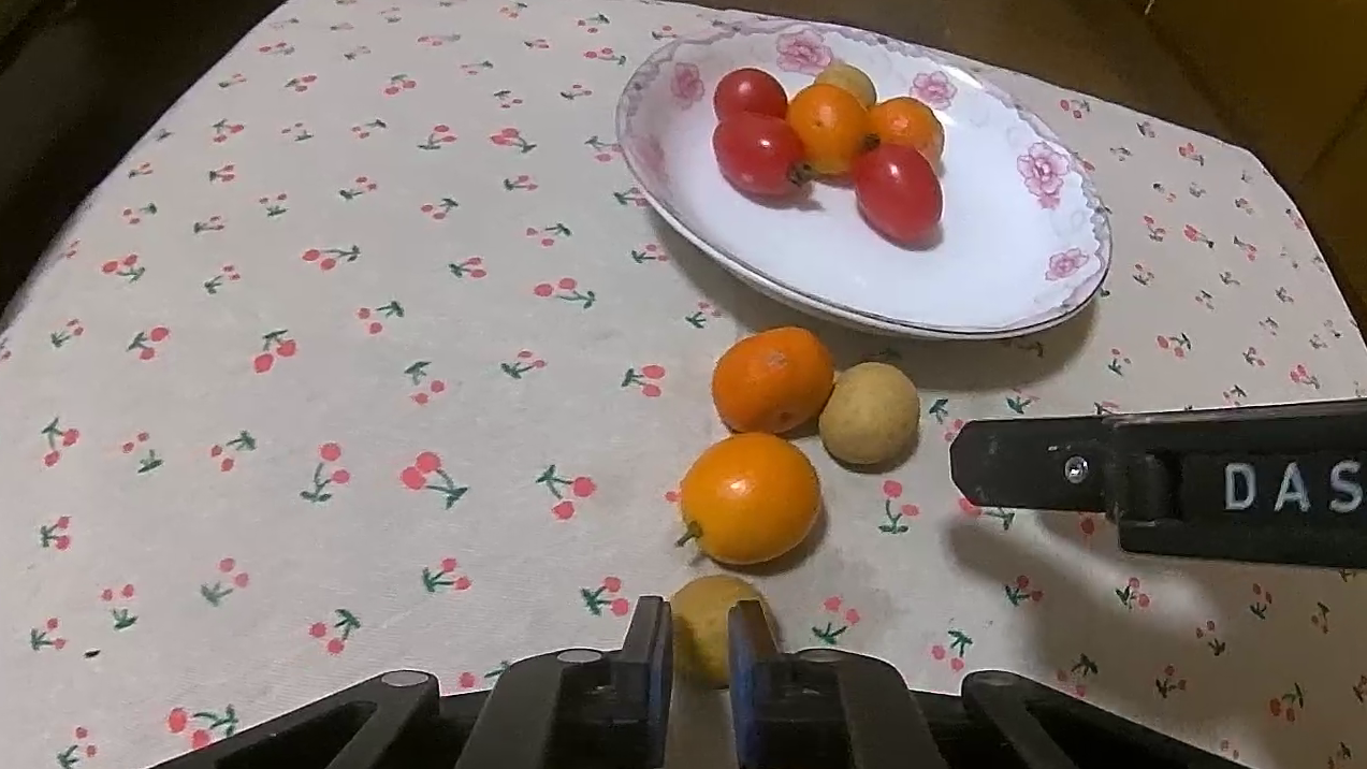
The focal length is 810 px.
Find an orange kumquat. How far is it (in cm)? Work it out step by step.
Location: (752, 497)
Edge pixels: (688, 532), (813, 466)
Apparent size = sqrt((813 - 688)^2 + (532 - 466)^2) = 141 px
Physical size ≈ 3.5 cm
Distance from the camera = focal length * physical size / apparent size = 810 * 3.5 / 141 = 20.1 cm
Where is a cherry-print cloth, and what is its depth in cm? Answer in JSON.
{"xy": [279, 356], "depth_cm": 22.1}
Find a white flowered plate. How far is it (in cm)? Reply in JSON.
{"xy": [1063, 270], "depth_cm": 26.9}
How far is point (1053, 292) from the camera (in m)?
0.260
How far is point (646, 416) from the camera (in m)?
0.233
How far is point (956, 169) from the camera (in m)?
0.319
